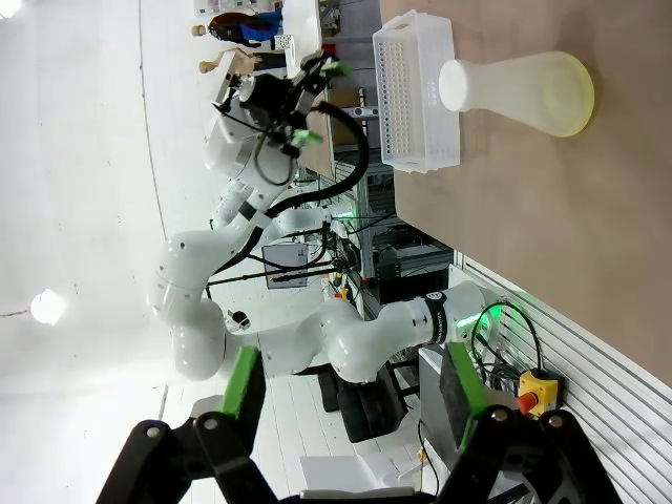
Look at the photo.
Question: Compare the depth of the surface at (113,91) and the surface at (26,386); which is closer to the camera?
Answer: the surface at (26,386)

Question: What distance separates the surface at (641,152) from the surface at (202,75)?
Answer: 4.67 m

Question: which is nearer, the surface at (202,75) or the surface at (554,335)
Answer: the surface at (554,335)

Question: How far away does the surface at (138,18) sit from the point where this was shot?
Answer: 3.52 m

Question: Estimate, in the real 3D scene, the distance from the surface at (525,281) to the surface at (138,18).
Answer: 5.01 m

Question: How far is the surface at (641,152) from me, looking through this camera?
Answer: 0.29 m

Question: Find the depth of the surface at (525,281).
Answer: 0.52 m

